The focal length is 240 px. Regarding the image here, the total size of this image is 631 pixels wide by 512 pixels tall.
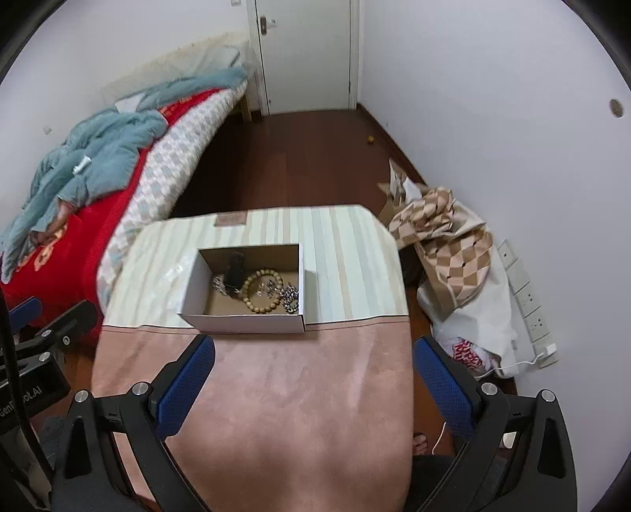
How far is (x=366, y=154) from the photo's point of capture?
58.58 inches

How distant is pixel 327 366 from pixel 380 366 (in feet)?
0.255

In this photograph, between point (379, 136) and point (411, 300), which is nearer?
point (411, 300)

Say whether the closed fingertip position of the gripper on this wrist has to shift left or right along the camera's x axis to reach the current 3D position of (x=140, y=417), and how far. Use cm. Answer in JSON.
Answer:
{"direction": "left", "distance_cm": 5.4}

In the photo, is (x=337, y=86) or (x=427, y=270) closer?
(x=427, y=270)

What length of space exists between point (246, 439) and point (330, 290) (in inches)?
10.61

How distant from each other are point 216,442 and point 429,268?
0.675 metres

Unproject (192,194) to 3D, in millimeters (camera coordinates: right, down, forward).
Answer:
(-736, -445, 1305)

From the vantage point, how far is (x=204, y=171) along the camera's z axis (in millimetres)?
1453

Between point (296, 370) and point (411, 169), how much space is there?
1.347 m

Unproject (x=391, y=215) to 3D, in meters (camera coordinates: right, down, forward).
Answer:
(0.288, -0.194, 0.852)

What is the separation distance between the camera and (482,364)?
0.533 meters

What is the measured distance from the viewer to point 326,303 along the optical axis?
1.275 feet

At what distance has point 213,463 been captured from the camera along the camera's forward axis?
0.241 meters

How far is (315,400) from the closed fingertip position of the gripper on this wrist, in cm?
22.7

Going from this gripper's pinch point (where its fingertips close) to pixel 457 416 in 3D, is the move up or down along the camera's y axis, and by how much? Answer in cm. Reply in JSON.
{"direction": "down", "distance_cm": 1.7}

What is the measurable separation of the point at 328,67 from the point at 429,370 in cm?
242.1

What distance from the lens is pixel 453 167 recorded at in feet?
2.884

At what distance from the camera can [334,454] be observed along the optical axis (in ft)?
0.835

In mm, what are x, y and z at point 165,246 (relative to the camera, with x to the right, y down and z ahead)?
(-331, -47, 472)

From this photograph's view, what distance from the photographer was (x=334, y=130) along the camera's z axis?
5.658ft

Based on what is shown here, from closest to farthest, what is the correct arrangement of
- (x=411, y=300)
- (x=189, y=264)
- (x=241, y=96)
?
(x=189, y=264) < (x=411, y=300) < (x=241, y=96)

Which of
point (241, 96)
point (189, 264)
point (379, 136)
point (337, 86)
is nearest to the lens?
point (189, 264)

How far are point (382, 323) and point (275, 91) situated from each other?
2.308m

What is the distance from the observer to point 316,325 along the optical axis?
14.44 inches

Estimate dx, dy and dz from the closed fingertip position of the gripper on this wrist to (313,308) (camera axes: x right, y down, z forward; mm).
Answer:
(-1, 28, 255)

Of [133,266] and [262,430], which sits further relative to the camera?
[133,266]
